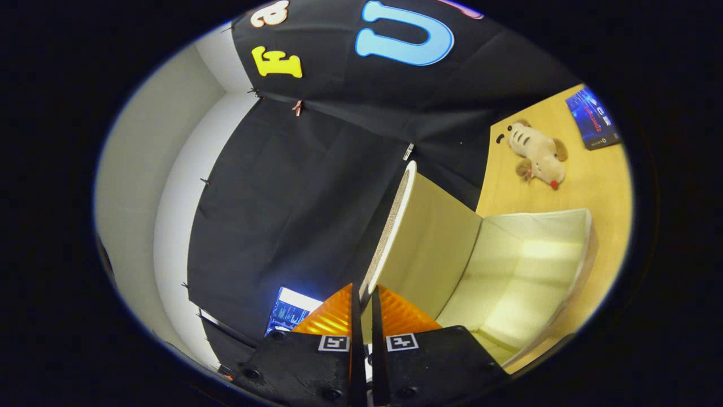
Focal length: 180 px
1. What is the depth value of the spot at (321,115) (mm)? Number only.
989
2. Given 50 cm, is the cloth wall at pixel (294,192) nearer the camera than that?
no
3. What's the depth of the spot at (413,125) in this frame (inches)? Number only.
35.0
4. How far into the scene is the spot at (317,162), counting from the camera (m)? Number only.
0.983
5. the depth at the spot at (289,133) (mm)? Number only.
985
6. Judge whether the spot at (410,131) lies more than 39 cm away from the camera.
yes
